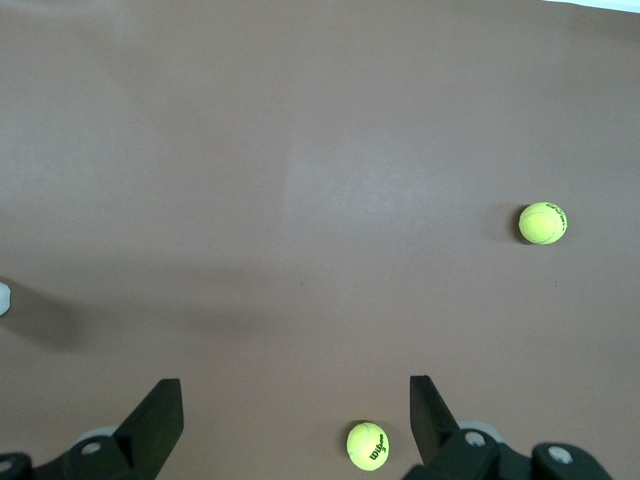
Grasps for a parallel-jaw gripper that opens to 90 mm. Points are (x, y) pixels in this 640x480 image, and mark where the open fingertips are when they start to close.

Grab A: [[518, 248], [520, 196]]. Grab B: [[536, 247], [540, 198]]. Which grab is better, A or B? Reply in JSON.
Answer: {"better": "B", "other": "slips"}

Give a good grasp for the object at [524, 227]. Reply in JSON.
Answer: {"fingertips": [[537, 249], [540, 196]]}

